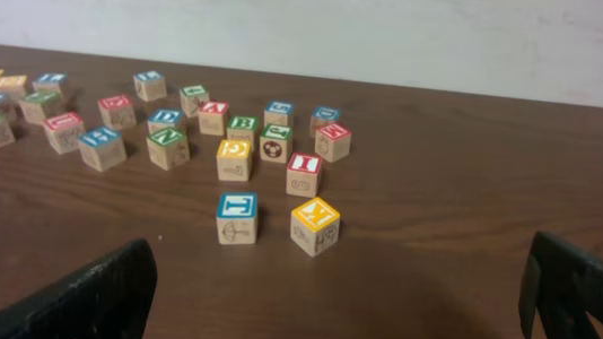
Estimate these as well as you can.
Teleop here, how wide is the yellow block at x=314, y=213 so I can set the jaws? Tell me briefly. Maybe 3 centimeters.
